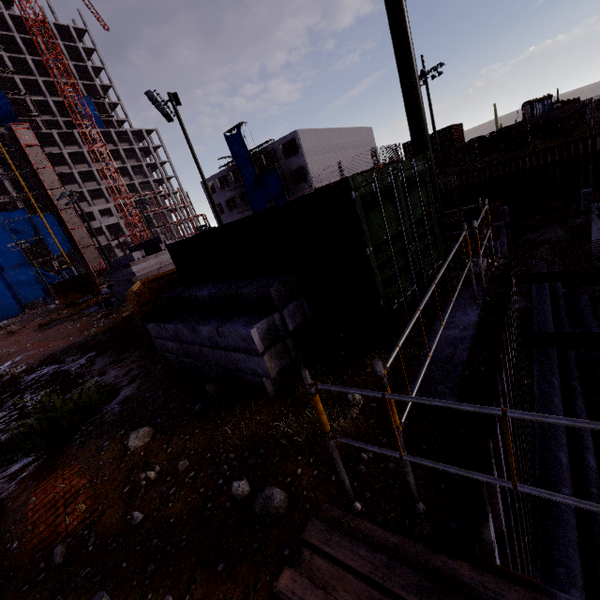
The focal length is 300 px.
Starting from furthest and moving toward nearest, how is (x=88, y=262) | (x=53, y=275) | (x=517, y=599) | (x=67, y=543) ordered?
(x=88, y=262)
(x=53, y=275)
(x=67, y=543)
(x=517, y=599)

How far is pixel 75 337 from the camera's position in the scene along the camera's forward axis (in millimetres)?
14695

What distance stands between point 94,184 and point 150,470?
86826 mm

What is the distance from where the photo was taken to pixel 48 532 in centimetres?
345

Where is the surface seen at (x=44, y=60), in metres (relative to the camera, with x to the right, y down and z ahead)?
(-46.57, -43.66, 54.69)

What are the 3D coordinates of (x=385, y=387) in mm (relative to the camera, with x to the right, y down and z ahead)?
(591, 604, 2066)

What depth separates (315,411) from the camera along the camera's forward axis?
2.27 meters

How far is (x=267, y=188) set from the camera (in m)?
47.4

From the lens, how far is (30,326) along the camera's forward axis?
26312 mm

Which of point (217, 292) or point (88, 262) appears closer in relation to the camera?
point (217, 292)

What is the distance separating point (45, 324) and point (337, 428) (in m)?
28.3

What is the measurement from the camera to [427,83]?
29281 millimetres

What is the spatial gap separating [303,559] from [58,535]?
9.84 feet

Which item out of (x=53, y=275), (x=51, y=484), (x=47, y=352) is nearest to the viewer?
(x=51, y=484)

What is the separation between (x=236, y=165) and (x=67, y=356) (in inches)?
1723

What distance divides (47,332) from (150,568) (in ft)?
69.4

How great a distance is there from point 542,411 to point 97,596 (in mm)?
11837

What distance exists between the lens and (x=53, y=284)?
29.1 m

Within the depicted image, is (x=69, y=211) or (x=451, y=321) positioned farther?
(x=69, y=211)

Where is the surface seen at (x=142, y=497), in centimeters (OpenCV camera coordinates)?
(-185, 231, 351)

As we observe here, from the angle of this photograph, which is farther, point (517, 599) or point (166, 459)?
point (166, 459)

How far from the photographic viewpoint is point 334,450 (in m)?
2.39

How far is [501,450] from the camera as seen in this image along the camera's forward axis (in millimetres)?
3330
